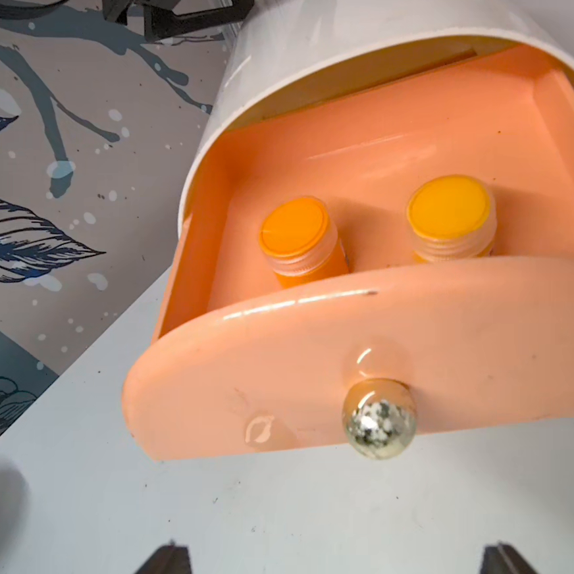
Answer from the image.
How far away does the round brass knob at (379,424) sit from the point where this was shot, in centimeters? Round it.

13

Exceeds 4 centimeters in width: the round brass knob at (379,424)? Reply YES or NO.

NO

